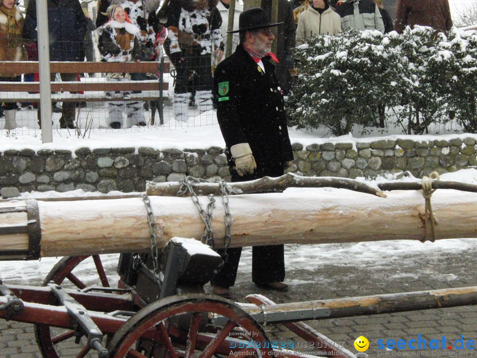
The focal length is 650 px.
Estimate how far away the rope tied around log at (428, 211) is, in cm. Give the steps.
Endpoints: (431, 172), (428, 240)
True size ≈ 37.9 cm
Size in pixels = √((431 - 428)² + (240 - 172)²) = 68 px
Distance = focal length × true size / size in pixels = 650 × 37.9 / 68 = 362.3 cm
